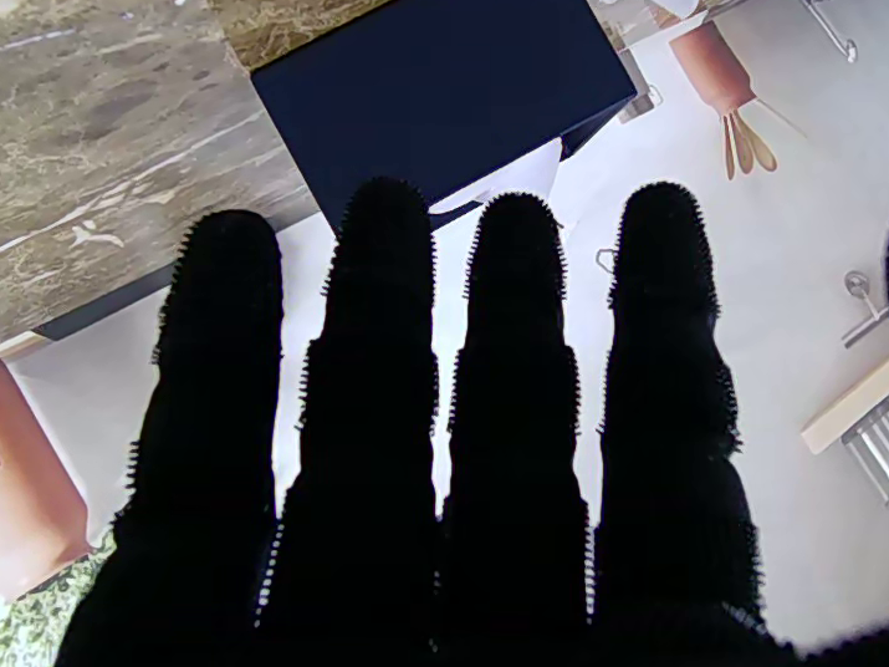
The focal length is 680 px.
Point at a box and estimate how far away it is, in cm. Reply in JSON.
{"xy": [440, 74], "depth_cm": 25.2}
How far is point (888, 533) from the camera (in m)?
0.697
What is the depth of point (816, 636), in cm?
65.4
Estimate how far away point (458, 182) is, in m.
0.249
